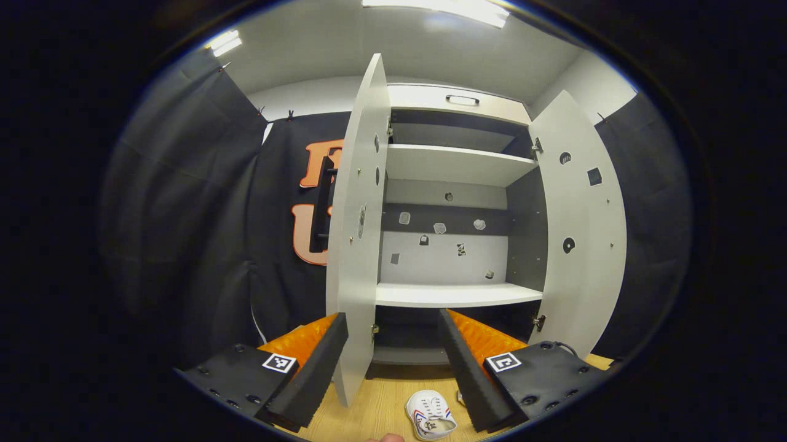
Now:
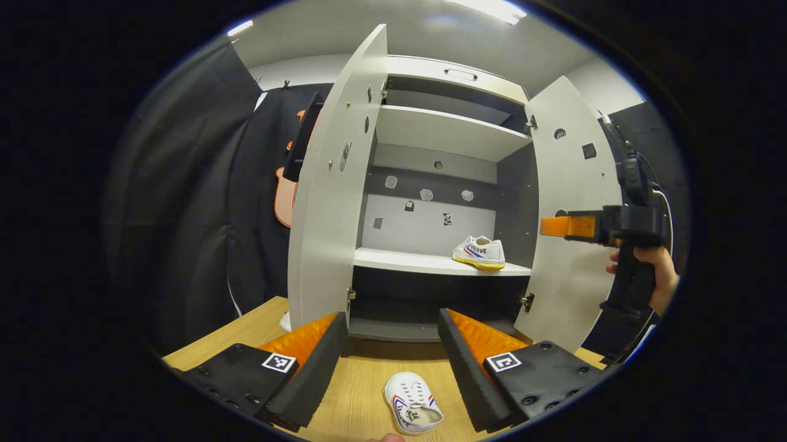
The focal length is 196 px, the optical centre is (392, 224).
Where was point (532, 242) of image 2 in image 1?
[543, 267]
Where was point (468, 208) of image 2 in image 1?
[481, 237]
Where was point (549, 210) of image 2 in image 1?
[558, 238]
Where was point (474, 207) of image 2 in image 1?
[486, 235]
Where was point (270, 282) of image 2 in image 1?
[292, 312]
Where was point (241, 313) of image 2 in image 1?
[266, 341]
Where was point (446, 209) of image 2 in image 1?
[459, 240]
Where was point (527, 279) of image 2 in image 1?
[539, 302]
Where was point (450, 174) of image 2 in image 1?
[461, 205]
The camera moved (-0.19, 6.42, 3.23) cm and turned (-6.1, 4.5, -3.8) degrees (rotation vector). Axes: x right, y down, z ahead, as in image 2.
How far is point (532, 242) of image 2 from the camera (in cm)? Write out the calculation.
Same point in image 1: (543, 267)
Lens distortion: too large to triangulate
Depth by eye ≈ 43.7 cm
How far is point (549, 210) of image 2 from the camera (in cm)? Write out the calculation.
Same point in image 1: (558, 238)
Lens distortion: too large to triangulate
Depth by eye ≈ 37.5 cm
